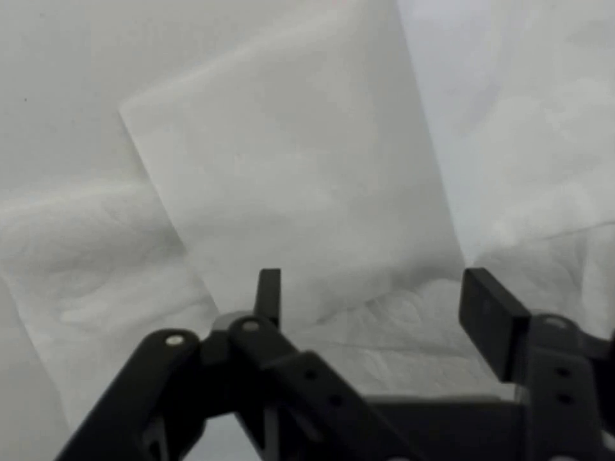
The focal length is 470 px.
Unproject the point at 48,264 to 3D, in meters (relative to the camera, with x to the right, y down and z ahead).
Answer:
(-0.117, 0.015, 0.207)

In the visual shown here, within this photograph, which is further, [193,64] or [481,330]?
[193,64]

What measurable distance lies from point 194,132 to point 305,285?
8.8 centimetres

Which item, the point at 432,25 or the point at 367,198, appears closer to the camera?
the point at 432,25

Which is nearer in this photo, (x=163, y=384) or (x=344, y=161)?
(x=163, y=384)

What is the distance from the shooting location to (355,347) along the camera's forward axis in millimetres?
242

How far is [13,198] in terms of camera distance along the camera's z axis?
19.6 cm

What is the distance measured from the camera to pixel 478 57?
19.9cm

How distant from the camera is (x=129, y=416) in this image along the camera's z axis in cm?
8.8

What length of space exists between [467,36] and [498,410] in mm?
156

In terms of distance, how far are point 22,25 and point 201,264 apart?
0.12 meters

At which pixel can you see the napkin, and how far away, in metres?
[286, 160], 0.204 metres

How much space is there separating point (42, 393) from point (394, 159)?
209 millimetres

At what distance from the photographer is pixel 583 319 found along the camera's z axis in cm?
25.1

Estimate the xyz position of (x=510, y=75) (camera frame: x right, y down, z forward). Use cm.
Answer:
(8.5, -6.5, 20.3)

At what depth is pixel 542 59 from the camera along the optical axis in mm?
202

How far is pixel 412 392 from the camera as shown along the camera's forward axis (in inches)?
10.12

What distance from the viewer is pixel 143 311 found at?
0.726 feet
